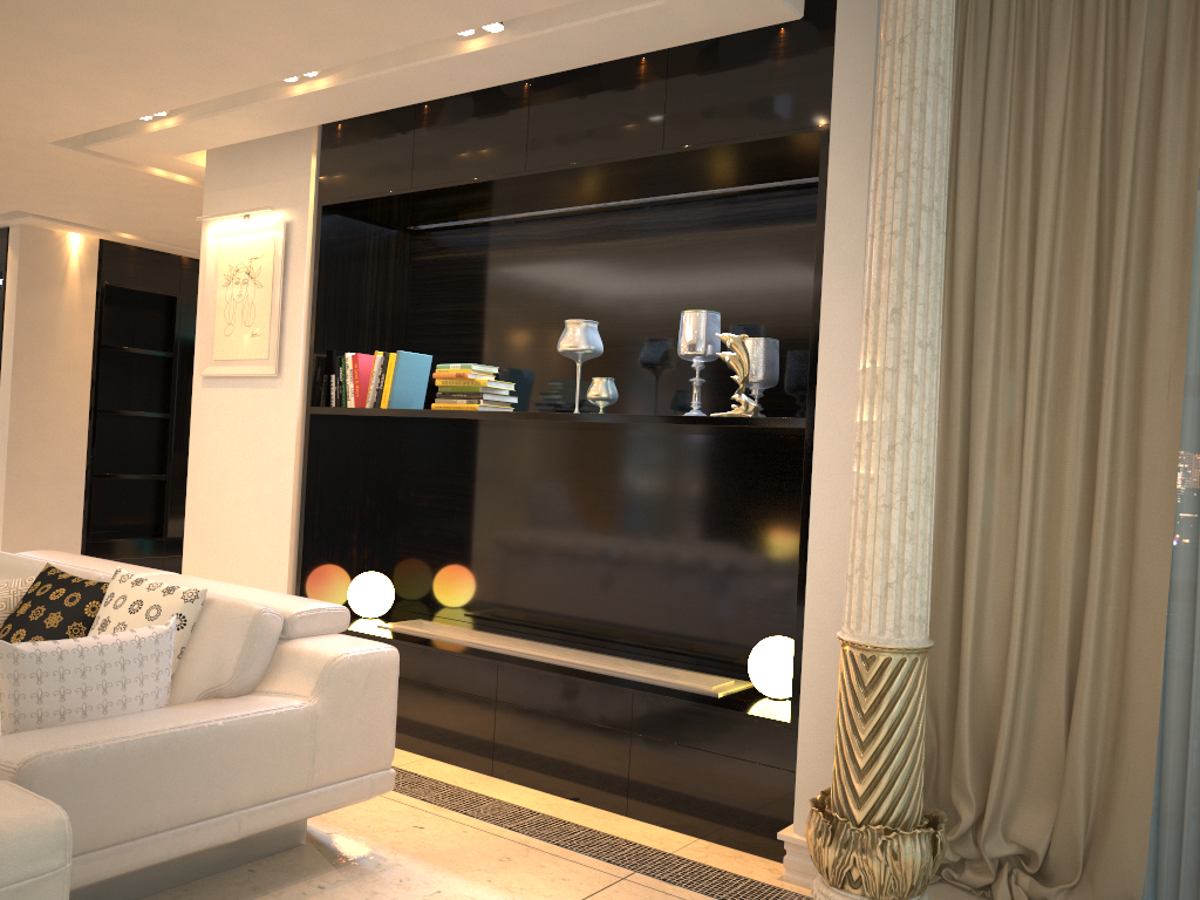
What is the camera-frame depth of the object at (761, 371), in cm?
379.4
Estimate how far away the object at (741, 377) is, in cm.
356.9
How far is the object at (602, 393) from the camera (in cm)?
406.9
